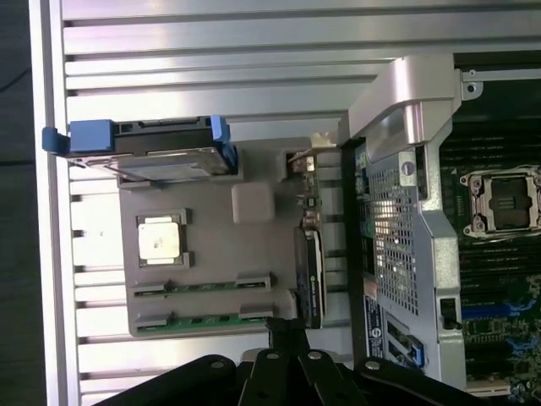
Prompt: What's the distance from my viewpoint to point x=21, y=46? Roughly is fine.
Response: I'd say 125 cm.

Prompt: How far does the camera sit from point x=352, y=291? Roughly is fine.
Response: The depth is 36 cm.

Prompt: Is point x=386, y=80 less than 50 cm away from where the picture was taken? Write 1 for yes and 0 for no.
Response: 1

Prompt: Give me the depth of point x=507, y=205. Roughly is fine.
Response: 36 cm, roughly.

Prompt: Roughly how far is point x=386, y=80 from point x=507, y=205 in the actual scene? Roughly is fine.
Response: roughly 24 cm

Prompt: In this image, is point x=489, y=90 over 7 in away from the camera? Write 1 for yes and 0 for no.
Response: 1

